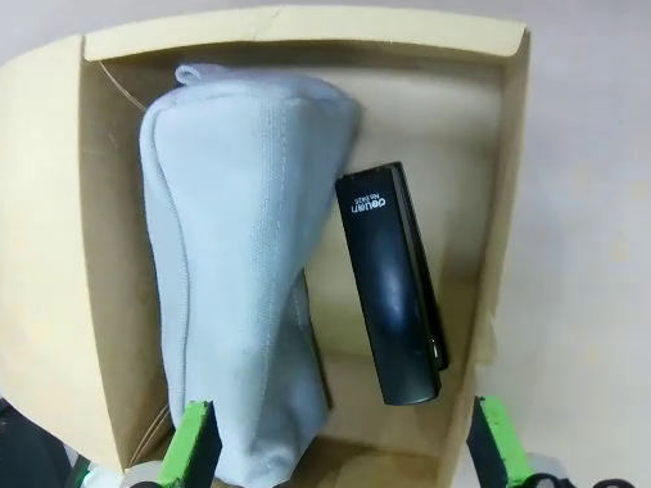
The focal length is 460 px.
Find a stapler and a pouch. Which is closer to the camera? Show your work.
Stapler: pixel (392, 289), depth ≈ 22.4 cm
Pouch: pixel (238, 258), depth ≈ 18.2 cm
Comparison: 18.2 < 22.4
Answer: pouch
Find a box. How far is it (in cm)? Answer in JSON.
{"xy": [297, 27], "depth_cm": 13.9}
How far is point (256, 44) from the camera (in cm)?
15.6
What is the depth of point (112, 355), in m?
0.232
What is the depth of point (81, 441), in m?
0.252
